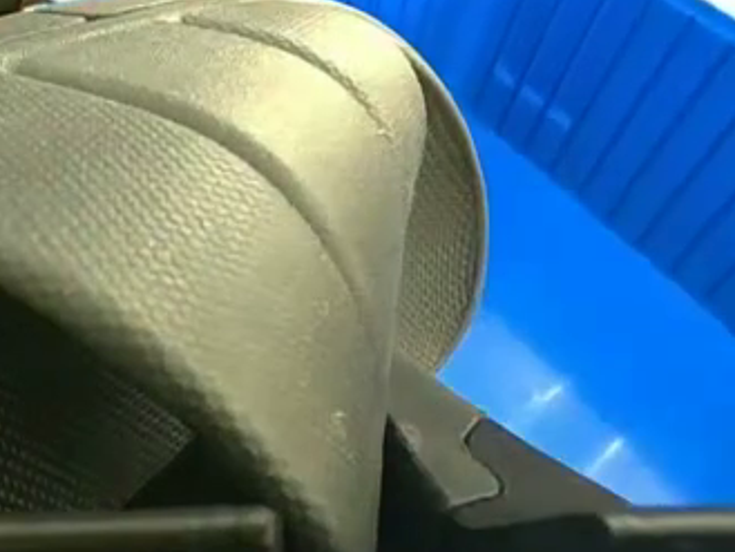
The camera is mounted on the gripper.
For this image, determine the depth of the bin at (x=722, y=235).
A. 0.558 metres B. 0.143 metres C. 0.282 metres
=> A. 0.558 metres
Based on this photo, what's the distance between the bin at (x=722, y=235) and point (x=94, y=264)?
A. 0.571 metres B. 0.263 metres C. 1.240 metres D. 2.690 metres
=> A. 0.571 metres
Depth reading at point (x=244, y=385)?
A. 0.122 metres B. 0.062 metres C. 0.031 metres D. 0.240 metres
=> B. 0.062 metres
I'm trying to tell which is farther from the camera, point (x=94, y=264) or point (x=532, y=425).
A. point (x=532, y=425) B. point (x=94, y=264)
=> A. point (x=532, y=425)
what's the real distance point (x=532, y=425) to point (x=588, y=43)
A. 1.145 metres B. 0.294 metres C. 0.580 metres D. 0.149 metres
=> B. 0.294 metres
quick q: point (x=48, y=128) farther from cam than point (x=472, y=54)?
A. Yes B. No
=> B. No
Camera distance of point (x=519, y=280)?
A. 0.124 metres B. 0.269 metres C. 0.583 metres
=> C. 0.583 metres
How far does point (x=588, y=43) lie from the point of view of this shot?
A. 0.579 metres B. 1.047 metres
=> A. 0.579 metres
